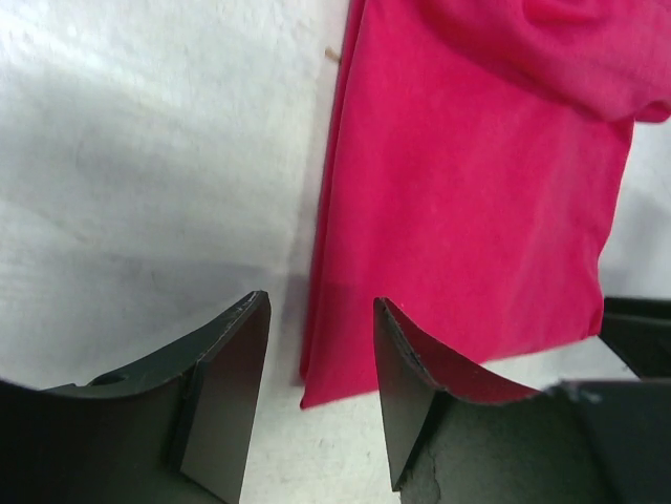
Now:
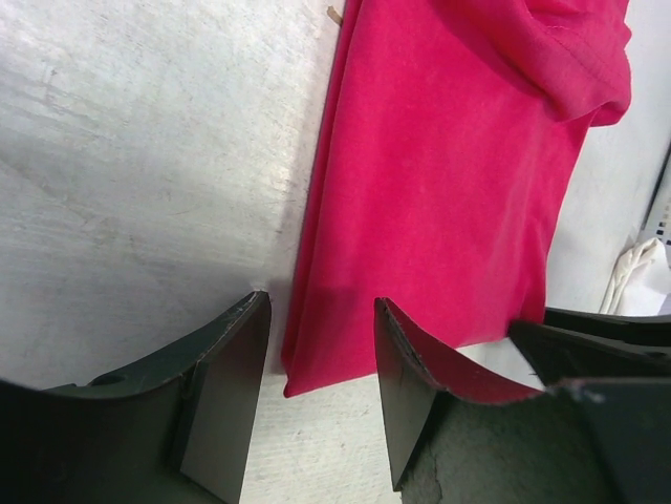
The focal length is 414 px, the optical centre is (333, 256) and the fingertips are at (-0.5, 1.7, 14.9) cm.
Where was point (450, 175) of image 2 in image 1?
[465, 193]
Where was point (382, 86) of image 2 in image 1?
[383, 117]
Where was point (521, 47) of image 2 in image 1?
[533, 61]
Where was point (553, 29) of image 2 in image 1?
[565, 40]
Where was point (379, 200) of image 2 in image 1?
[386, 223]
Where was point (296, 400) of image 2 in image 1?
[316, 411]
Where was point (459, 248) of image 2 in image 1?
[481, 264]
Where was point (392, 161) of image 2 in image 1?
[399, 185]
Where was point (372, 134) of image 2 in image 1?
[377, 162]
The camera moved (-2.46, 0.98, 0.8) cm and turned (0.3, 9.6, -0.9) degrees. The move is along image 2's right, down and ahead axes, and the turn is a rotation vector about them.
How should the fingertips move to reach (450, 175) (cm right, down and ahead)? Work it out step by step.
Same point in image 1: (465, 193)
Lens distortion: small
Corrected for the turn = (465, 193) rotated by (-0.3, -9.6, 0.9) degrees = (393, 199)
Shift in x = 393 - 450 = -57 px
Pixels from centre = 393 - 333 = 60 px
Depth = (focal length × move right - pixels from centre × move ahead) / shift = (414 × (-2.46) - 60 × 0.8) / (-57) = (-1018.44 - 48) / (-57) = -1066.44 / (-57) = 18.7 cm
Right of the camera = (x - centre x) × depth / focal length = (450 - 333) × 18.7 / 414 = 5.3 cm
Down from the camera = (y - centre y) × depth / focal length = (175 - 256) × 18.7 / 414 = -3.7 cm
Offset = (right, down, depth) - fingertips = (5.3, -3.7, 18.7) - (-0.5, 1.7, 14.9) = (5.8, -5.4, 3.8) cm
If I closed now, would that point be between the fingertips? no
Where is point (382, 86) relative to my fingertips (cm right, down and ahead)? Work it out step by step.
Same point in image 1: (383, 117)
Lens distortion: small
Corrected for the turn = (383, 117) rotated by (-0.3, -9.6, 0.9) degrees = (315, 121)
Shift in x = 315 - 382 = -67 px
Pixels from centre = 315 - 333 = -18 px
Depth = (focal length × move right - pixels from centre × move ahead) / shift = (414 × (-2.46) - (-18) × 0.8) / (-67) = (-1018.44 - (-14.4)) / (-67) = -1004.04 / (-67) = 15.0 cm
Right of the camera = (x - centre x) × depth / focal length = (382 - 333) × 15.0 / 414 = 1.8 cm
Down from the camera = (y - centre y) × depth / focal length = (86 - 256) × 15.0 / 414 = -6.2 cm
Offset = (right, down, depth) - fingertips = (1.8, -6.2, 15.0) - (-0.5, 1.7, 14.9) = (2.3, -7.9, 0.1) cm
If I closed now, would that point be between the fingertips? no
